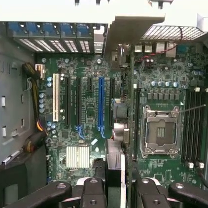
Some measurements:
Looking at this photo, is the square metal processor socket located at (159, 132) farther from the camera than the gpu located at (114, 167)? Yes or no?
Yes
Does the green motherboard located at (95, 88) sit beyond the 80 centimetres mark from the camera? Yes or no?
No
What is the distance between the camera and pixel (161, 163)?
Approx. 37.5 centimetres
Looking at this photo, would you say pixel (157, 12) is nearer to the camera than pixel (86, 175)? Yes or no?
Yes
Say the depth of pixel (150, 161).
Approx. 37.3 centimetres
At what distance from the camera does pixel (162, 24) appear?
Approx. 21.1 centimetres
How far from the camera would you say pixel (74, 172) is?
Approx. 36.9 centimetres
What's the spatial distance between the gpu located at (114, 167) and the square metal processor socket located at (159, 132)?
Approx. 27.0 centimetres
